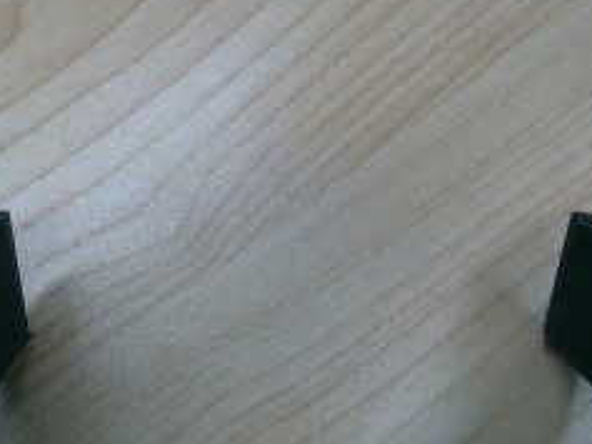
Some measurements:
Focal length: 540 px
Measured from the camera, point (468,320) is 0.10m away.
Point (168,73) has a depth from the camera of 0.12m.
The camera is separated from point (368,185) by 0.11m.
The vector from point (188,225) to point (143,81) has a length of 0.04m.
Relative to the camera, point (440,128) sits at a depth of 0.12m.
As far as I can tell, point (188,225) is 0.10m from the camera.
The range from the camera to point (143,81) is 0.12m.
